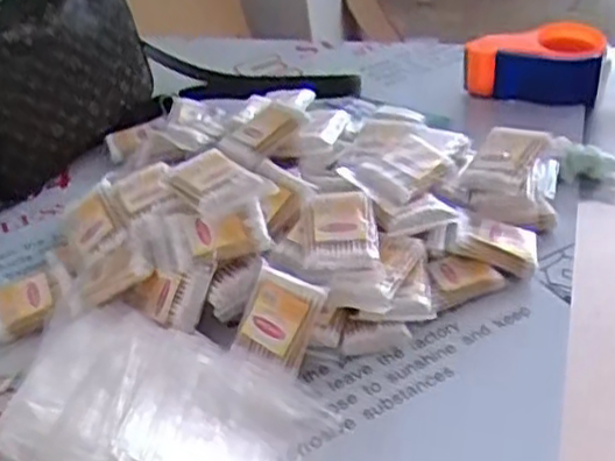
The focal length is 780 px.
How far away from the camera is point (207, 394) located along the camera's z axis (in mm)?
548

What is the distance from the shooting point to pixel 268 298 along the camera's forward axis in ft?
1.91

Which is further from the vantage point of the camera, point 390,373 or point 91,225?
point 91,225

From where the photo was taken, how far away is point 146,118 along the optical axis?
94.1 cm

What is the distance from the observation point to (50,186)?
866 mm

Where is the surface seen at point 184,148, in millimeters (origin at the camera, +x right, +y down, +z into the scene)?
(-116, -78, 746)

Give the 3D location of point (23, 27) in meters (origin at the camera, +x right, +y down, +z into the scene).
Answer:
(-0.288, -0.207, 0.807)

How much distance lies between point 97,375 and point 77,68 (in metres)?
0.42

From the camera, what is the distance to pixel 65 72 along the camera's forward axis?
85.1 centimetres

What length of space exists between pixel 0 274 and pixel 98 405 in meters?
0.27

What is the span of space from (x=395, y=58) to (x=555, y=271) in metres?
0.49

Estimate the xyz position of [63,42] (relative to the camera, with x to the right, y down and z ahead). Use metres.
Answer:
(-0.259, -0.200, 0.844)

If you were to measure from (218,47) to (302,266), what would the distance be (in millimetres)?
650

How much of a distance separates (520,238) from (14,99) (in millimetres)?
526

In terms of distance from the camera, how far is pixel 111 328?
601mm

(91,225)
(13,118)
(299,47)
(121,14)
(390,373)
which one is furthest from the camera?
(299,47)

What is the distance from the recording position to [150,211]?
0.65m

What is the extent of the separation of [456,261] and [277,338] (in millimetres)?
165

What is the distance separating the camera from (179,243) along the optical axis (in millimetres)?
617

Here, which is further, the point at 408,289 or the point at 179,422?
the point at 408,289

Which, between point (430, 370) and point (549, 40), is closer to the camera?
point (430, 370)

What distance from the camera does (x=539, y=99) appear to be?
898 millimetres

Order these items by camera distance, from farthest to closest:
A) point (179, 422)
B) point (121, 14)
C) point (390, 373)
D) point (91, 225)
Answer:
point (121, 14) → point (91, 225) → point (390, 373) → point (179, 422)
